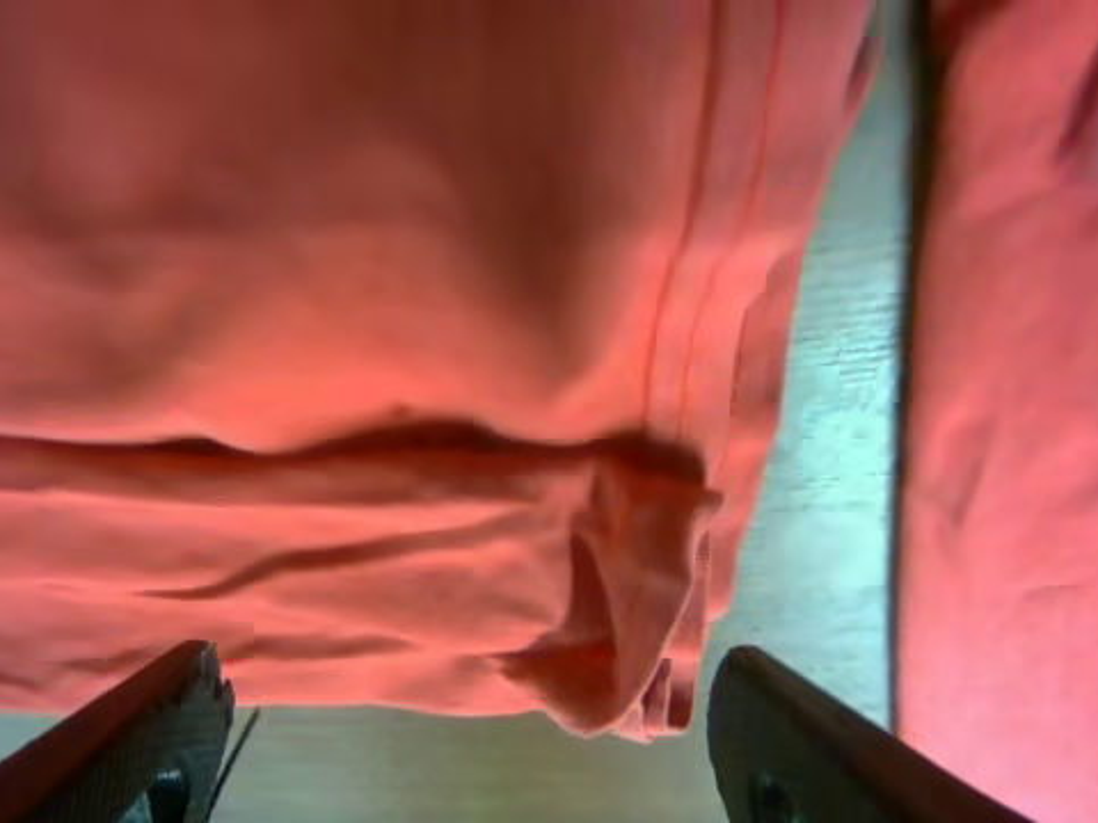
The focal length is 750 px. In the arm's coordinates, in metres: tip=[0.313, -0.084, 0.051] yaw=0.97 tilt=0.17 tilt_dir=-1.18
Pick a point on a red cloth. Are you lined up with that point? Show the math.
Red cloth: at (1055, 437)
Going straight down, the gripper lands at: (493, 453)
Error right in the image: about 0.099 m
Error up in the image: about 0.006 m
Image right, in the arm's axes = (cos(yaw), sin(yaw)) = (cos(0.97), sin(0.97)) = (0.565, 0.825)
Image up, in the arm's axes = (-sin(yaw), cos(yaw)) = (-0.825, 0.565)
Move = error right * image right + error up * image up = 0.099 * (0.565, 0.825) + 0.006 * (-0.825, 0.565) = (0.051, 0.085) m
Target = tip + move = (0.313, -0.084) + (0.051, 0.085) = (0.364, 0.001) m
Length of the move = sqrt(0.051^2 + 0.085^2) = 0.099 m
Lined up (within 0.02 m)? 0.099 >= 0.02, so no
